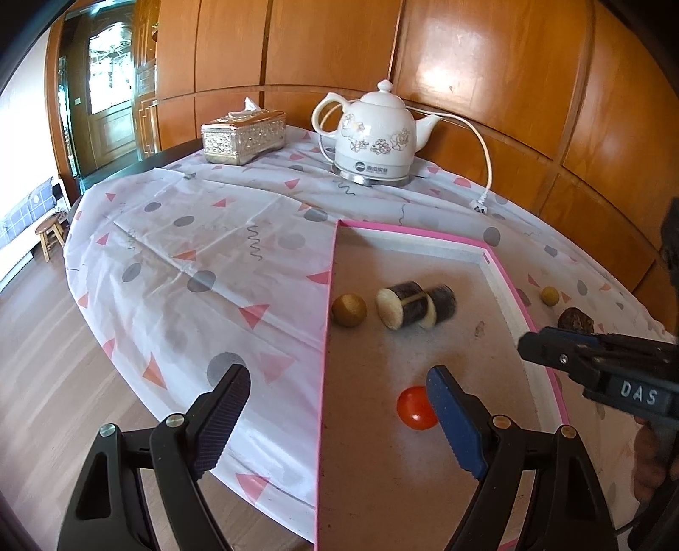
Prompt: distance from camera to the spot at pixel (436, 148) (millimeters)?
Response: I'd say 461 mm.

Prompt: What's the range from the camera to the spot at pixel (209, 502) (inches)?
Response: Estimated at 4.7 in.

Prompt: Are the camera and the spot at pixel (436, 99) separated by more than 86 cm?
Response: No

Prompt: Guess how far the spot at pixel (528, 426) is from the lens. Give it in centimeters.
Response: Maybe 14.9 cm.

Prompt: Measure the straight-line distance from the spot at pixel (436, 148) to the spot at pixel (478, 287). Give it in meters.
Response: 0.368 m or so.

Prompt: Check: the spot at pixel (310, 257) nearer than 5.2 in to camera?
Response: No

